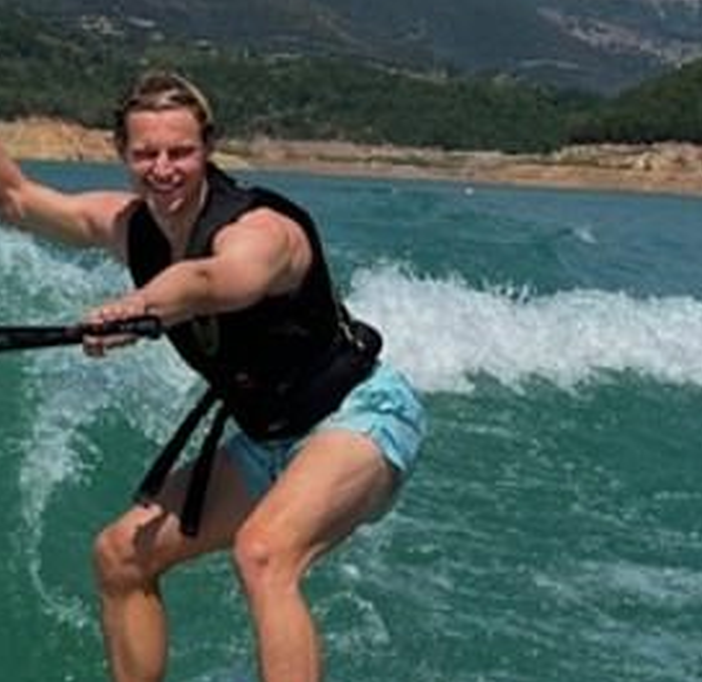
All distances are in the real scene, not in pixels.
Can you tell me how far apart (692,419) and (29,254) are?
5.24 meters

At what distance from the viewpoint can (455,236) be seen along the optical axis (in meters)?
29.6

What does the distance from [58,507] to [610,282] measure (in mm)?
18892

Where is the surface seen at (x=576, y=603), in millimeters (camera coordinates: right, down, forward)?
(1043, 1212, 8886)

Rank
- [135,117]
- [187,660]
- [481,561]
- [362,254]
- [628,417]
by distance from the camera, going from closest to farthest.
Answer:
[135,117] < [187,660] < [481,561] < [628,417] < [362,254]

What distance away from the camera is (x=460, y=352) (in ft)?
52.2

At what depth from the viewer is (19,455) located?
933 cm

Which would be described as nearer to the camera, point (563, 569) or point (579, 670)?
point (579, 670)

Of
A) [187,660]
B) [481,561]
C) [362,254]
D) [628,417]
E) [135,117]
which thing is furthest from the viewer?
[362,254]

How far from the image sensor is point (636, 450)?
1306cm

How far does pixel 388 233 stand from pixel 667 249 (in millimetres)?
16475

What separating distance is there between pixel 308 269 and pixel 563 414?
8991 mm

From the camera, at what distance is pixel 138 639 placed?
18.1 ft

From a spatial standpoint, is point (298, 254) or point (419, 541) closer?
point (298, 254)

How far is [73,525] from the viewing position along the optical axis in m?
8.75

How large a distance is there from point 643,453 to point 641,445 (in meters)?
0.26

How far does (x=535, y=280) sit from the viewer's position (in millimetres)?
23067

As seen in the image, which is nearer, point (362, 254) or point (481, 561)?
point (481, 561)

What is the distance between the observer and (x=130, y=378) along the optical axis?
1156 centimetres

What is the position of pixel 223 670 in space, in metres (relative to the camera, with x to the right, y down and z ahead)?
(-0.48, 1.25, 7.18)

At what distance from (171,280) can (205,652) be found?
2919mm

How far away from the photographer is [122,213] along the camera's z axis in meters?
5.42

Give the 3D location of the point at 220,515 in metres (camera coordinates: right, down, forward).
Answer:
(-0.38, 0.50, 5.49)
